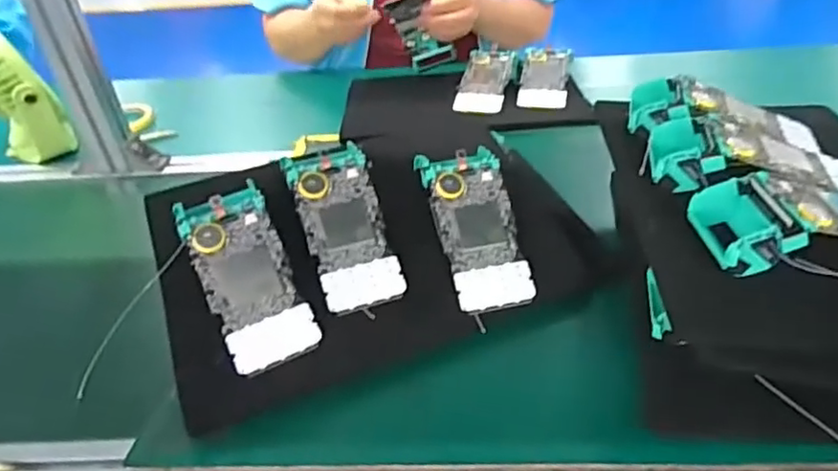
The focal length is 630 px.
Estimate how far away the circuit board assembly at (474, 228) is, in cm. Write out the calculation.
Opposite edges: (424, 155), (483, 333)
Physical span ≈ 16.7 cm
Span in the image = sqrt((483 - 424)^2 + (333 - 155)^2) = 188 px
Depth = focal length * physical span / span in the image = 630 * 16.7 / 188 = 56.0 cm
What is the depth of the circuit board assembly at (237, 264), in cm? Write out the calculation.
Opposite edges: (212, 196), (283, 362)
Physical span ≈ 14.6 cm
Span in the image = sqrt((283 - 212)^2 + (362 - 196)^2) = 181 px
Depth = focal length * physical span / span in the image = 630 * 14.6 / 181 = 50.8 cm
